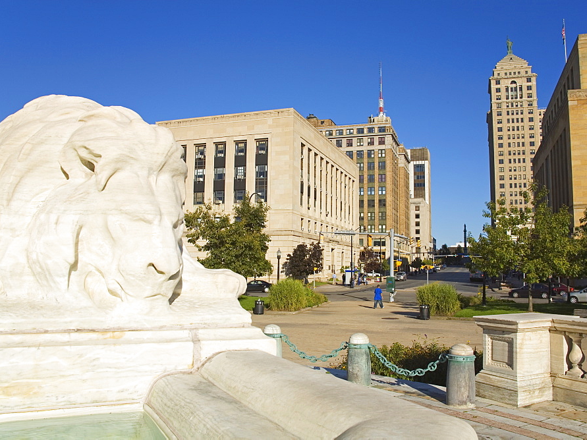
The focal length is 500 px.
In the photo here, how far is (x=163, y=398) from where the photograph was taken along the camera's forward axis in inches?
208

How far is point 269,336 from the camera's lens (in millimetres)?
7446

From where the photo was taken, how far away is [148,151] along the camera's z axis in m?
6.73

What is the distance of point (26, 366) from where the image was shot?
5.37m

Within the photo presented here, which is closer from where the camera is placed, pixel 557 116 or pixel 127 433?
pixel 127 433

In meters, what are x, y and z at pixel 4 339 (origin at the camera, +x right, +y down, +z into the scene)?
(-3.11, 1.29, 5.51)

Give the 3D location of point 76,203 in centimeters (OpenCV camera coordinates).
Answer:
(-277, -21, 650)

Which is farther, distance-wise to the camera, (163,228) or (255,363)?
(163,228)

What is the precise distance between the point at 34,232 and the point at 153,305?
1.83 metres

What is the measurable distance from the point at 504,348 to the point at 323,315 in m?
18.1

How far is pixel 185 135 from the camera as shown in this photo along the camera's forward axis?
6477 cm

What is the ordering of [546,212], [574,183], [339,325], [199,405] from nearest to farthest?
[199,405] < [339,325] < [546,212] < [574,183]

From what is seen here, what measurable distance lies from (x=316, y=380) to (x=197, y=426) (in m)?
1.03

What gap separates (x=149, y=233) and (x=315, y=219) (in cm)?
6096

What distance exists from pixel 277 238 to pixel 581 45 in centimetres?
4134

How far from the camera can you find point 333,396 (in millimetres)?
3743

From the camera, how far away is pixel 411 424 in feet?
9.89

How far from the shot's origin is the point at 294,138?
59269 millimetres

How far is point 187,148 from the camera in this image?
64450mm

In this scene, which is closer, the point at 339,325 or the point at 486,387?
the point at 486,387

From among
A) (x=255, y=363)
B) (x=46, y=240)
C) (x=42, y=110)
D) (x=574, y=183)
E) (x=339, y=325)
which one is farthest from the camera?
(x=574, y=183)

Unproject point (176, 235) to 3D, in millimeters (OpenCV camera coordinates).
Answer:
(-1630, 215, 7043)

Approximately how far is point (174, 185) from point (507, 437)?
17.0 feet
